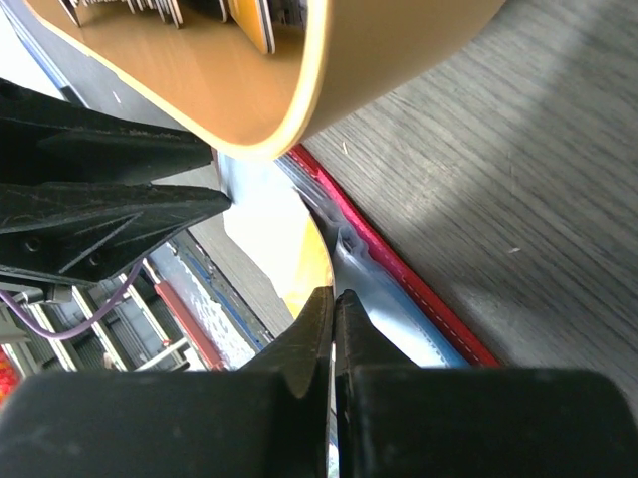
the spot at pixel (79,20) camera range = 12.9 centimetres
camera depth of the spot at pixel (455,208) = 10.0 centimetres
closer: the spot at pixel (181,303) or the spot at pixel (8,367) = the spot at pixel (181,303)
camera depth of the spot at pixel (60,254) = 19.3 centimetres
